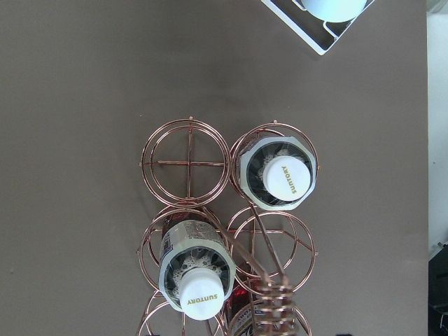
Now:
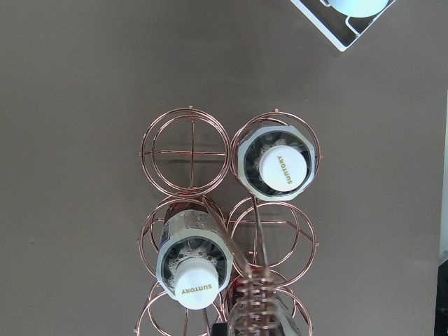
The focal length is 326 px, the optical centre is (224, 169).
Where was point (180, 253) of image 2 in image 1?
[184, 263]
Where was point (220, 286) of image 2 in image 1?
[224, 296]
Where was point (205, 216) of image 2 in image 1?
[206, 226]
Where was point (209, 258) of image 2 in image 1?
[214, 268]
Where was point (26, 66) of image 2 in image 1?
[23, 77]
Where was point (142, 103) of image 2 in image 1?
[140, 112]
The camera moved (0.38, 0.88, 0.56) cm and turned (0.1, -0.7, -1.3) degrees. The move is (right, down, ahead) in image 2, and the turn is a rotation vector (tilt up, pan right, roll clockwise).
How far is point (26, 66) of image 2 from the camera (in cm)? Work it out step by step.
Match in image 1: (23, 77)
Lens distortion: small
Without the rotation = (23, 77) rotated by (-0.1, 0.7, 1.3) degrees = (31, 74)
Disparity in y = 74 - 66 = 8 px, too small to triangulate
Depth ≈ 40.6 cm
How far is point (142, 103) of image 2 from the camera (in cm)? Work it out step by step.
Match in image 1: (140, 112)
Lens distortion: small
Without the rotation = (140, 112) rotated by (-0.1, 0.7, 1.3) degrees = (146, 111)
Disparity in y = 111 - 103 = 8 px, too small to triangulate
Depth ≈ 41.8 cm
